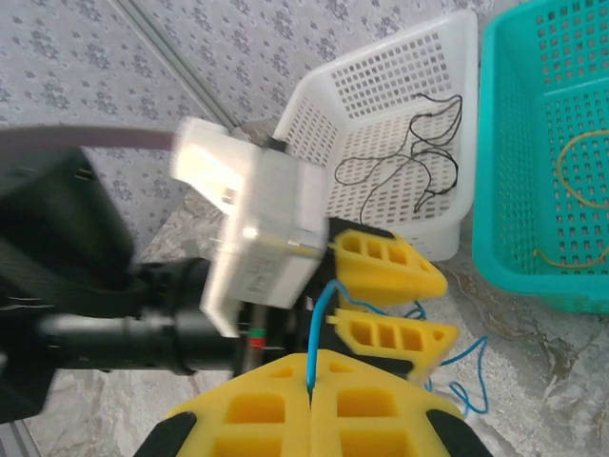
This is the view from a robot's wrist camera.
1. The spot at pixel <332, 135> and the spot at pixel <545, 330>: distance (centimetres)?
40.5 centimetres
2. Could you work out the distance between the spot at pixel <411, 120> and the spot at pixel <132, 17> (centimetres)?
61.6 centimetres
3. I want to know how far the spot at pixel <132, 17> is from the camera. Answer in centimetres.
74.5 centimetres
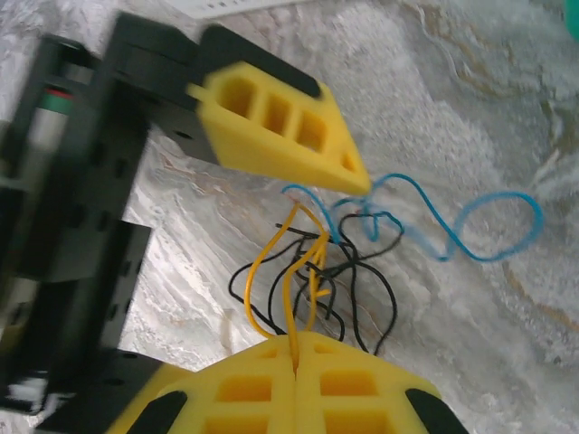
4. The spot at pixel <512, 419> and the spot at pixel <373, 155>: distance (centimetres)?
13.7 centimetres
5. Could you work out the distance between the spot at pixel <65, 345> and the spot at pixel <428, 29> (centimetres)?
23.4 centimetres
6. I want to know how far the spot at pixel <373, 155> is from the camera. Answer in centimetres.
19.9 centimetres
